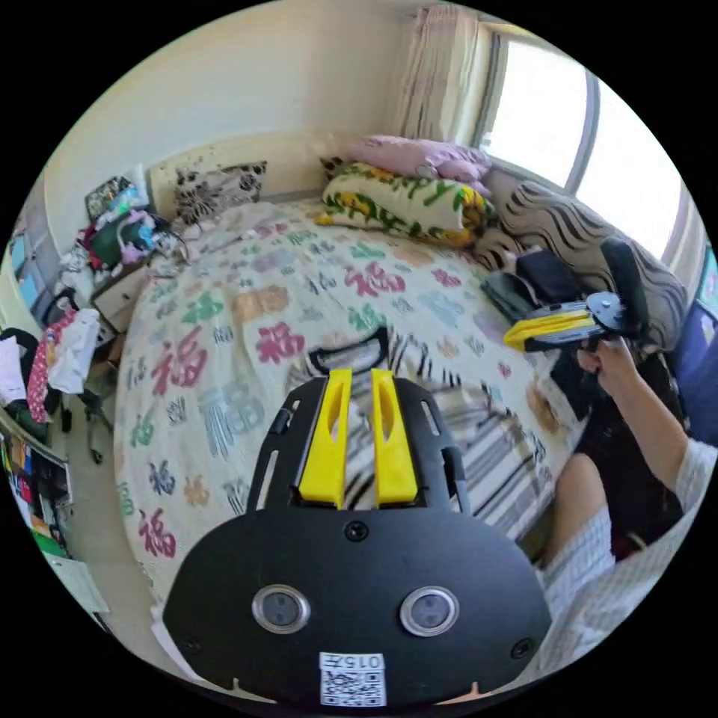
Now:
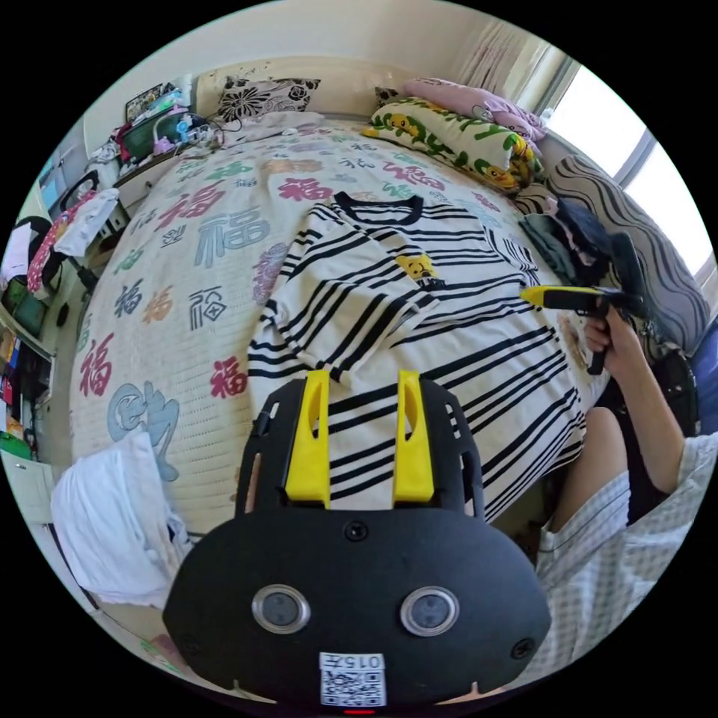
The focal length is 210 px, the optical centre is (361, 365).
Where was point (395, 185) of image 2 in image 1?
[359, 309]
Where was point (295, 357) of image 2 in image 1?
hidden
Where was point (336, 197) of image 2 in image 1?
[309, 353]
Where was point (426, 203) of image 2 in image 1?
[391, 326]
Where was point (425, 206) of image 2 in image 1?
[390, 331]
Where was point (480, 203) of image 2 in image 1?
[441, 284]
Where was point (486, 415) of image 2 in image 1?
hidden
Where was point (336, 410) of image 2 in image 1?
hidden
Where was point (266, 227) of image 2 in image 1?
[259, 408]
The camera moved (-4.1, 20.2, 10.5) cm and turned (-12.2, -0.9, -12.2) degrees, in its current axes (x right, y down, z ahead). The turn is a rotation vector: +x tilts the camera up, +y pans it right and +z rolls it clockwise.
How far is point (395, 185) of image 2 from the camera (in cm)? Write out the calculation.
In image 1: (359, 309)
Lens distortion: too large to triangulate
Depth ≈ 43.5 cm
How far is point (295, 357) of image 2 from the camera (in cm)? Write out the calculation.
In image 1: hidden, so can't triangulate
Depth ≈ 23.9 cm
